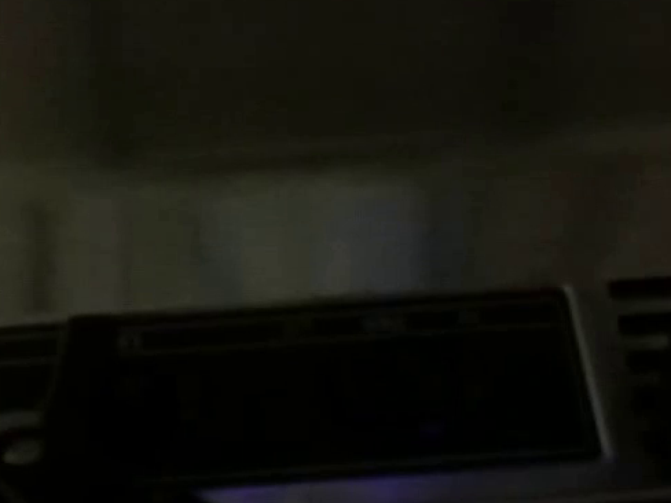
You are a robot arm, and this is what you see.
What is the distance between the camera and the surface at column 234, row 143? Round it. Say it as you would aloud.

Eighteen centimetres.

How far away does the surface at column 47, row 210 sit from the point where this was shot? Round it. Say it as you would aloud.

Eighteen centimetres.

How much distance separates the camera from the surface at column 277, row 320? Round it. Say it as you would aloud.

Seventeen centimetres.

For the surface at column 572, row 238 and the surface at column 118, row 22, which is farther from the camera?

The surface at column 572, row 238.

